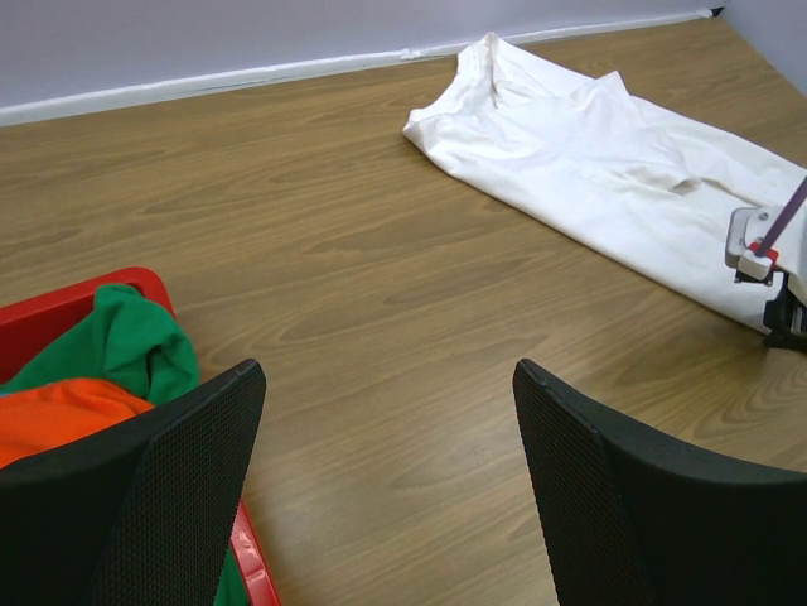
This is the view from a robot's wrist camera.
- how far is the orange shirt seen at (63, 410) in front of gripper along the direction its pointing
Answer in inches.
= 1.9
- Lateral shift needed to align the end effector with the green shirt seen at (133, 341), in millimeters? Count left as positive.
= 146
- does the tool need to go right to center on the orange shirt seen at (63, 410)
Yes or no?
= No.
